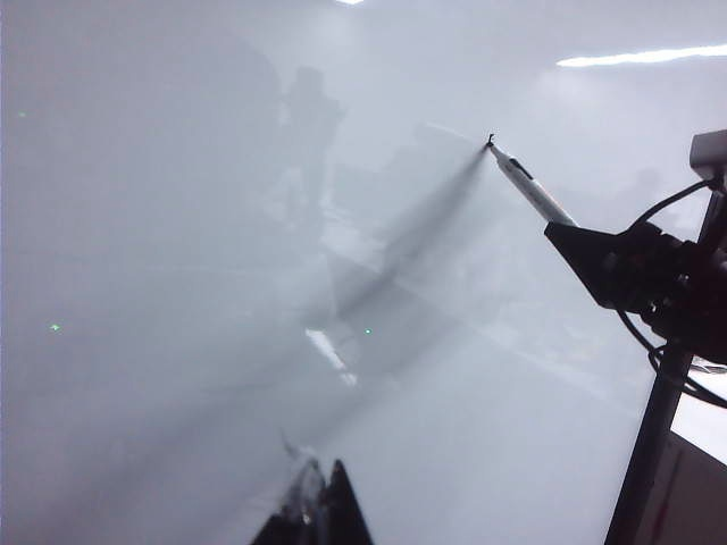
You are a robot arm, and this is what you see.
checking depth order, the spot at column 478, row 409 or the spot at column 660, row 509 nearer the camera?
spot at column 478, row 409

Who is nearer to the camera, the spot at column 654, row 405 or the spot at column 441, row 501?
spot at column 441, row 501

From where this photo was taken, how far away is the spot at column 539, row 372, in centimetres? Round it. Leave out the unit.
49

